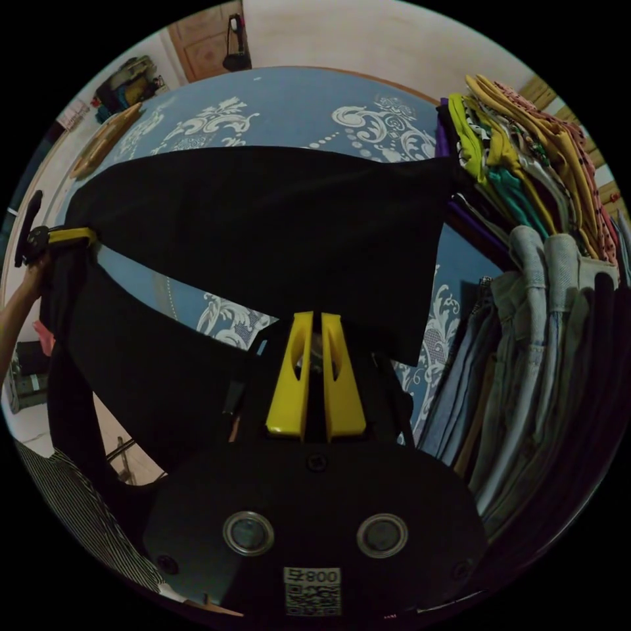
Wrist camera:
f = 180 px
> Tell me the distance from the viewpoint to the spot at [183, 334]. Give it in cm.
About 19.3 centimetres.
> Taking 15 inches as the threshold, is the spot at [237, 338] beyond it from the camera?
No.
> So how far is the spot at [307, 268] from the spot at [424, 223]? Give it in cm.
About 17.1 centimetres.
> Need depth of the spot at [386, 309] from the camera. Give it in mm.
About 203 millimetres.
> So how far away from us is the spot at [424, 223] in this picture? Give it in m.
About 0.202 metres.
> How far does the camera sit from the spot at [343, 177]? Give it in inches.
About 8.0 inches.
